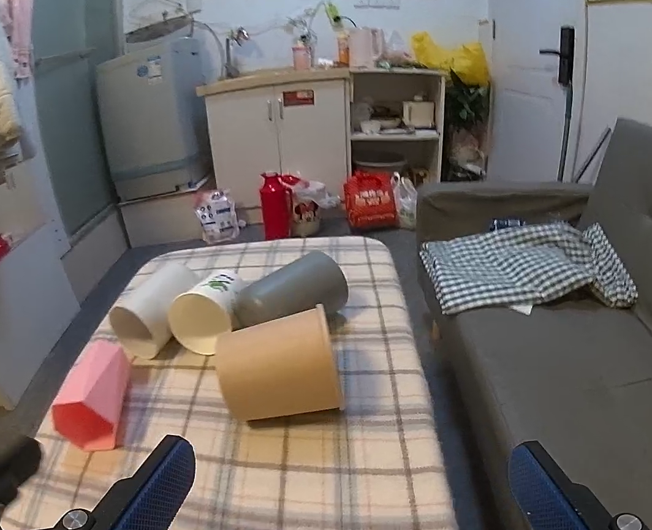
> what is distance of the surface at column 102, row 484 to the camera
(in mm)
235 millimetres
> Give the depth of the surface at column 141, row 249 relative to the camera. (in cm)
193.5 centimetres
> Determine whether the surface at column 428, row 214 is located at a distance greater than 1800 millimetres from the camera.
no
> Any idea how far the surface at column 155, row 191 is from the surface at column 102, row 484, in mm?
1845 millimetres
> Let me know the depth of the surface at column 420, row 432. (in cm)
27.1 centimetres
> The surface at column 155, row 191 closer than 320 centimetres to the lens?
yes
